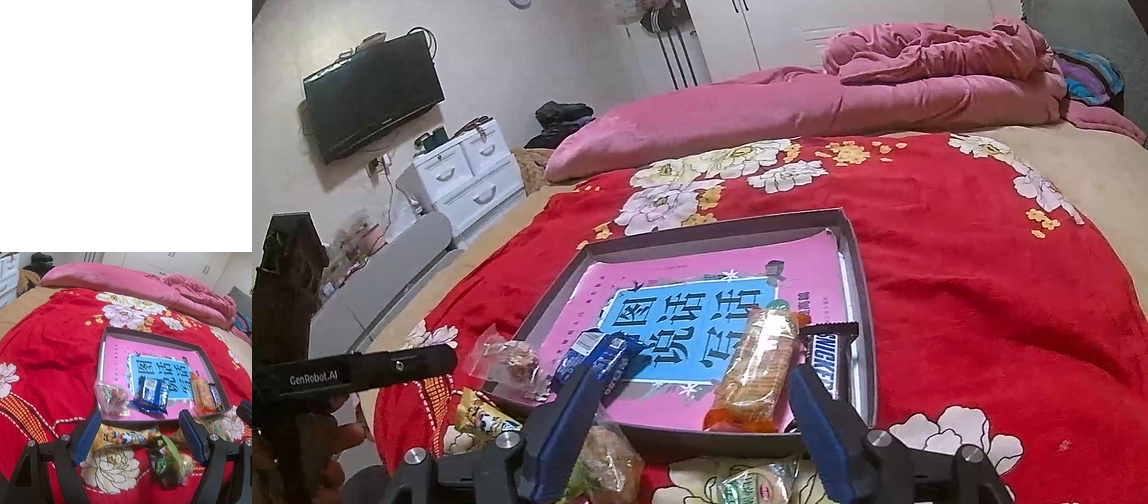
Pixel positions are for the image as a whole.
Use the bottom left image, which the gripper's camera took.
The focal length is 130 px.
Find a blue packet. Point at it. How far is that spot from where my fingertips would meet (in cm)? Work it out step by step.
Where the fingertips would meet: at (141, 410), depth ≈ 13.1 cm
Blue packet: at (152, 396), depth ≈ 22.0 cm
Forward = object depth - fingertip depth = 22.0 - 13.1 = 8.9 cm
Right of the fingertips ≈ 2.0 cm
Down from the fingertips ≈ 0.0 cm
Distance = √(forward² + right² + down²) = √(8.9² + 2.0² + 0.0²) = 9.1 cm
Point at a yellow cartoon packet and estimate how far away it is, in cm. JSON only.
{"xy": [121, 437], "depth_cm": 15.3}
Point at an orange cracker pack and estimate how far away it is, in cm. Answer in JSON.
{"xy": [204, 394], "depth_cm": 26.5}
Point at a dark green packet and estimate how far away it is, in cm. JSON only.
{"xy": [167, 460], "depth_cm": 16.0}
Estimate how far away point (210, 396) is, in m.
0.27
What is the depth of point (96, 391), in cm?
16.7
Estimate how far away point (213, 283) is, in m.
1.99
